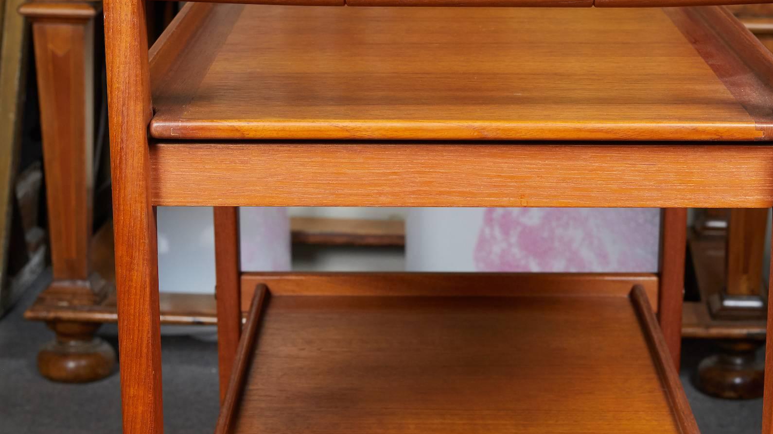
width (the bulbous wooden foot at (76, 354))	0.3ft.
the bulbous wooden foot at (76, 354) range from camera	9.1ft.
